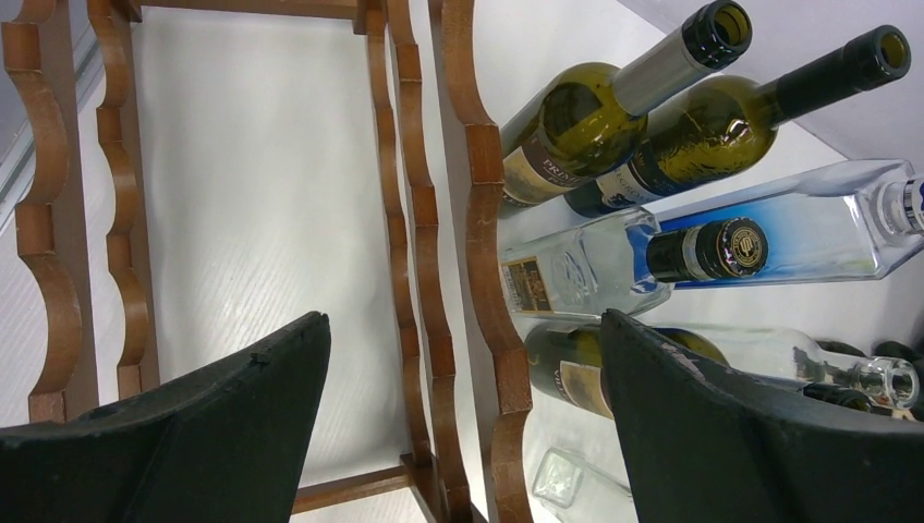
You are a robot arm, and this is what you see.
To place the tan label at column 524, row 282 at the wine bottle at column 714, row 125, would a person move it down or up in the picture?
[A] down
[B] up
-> B
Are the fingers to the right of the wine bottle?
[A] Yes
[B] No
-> B
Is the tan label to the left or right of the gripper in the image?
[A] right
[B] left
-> A
